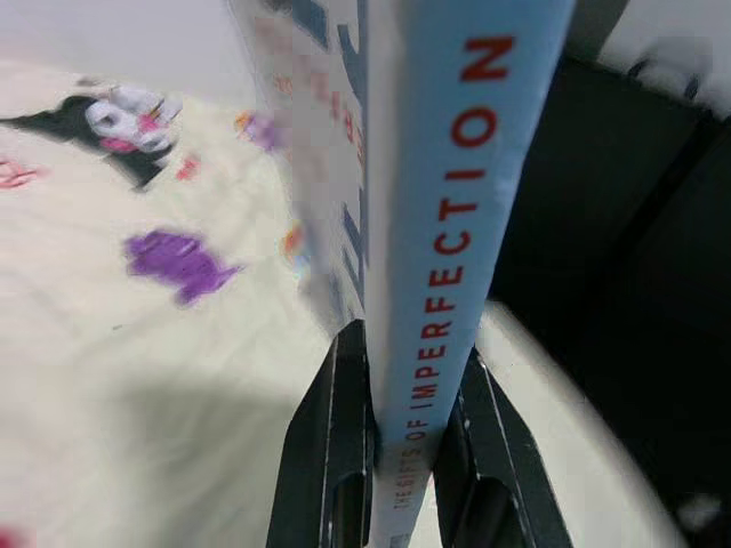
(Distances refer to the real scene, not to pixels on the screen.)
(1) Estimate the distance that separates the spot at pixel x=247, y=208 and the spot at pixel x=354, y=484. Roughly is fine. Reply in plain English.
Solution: The vector from the spot at pixel x=247, y=208 to the spot at pixel x=354, y=484 has a length of 645 millimeters.
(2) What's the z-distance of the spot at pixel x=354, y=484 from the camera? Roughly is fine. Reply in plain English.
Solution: The range from the camera to the spot at pixel x=354, y=484 is 65 millimeters.
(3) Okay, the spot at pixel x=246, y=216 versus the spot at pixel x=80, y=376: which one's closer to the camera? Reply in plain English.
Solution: Between the spot at pixel x=246, y=216 and the spot at pixel x=80, y=376, the one that comes first in depth is the spot at pixel x=80, y=376.
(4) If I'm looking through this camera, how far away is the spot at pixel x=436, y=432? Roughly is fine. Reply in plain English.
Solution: The distance from the camera to the spot at pixel x=436, y=432 is 76 millimeters.
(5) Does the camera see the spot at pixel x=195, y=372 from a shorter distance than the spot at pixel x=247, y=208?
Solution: yes
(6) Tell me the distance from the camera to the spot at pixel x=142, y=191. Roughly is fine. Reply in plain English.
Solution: The range from the camera to the spot at pixel x=142, y=191 is 595 millimeters.
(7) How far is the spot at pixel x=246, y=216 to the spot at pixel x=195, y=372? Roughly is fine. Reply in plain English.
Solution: A string stretched from the spot at pixel x=246, y=216 to the spot at pixel x=195, y=372 would measure 319 millimeters.
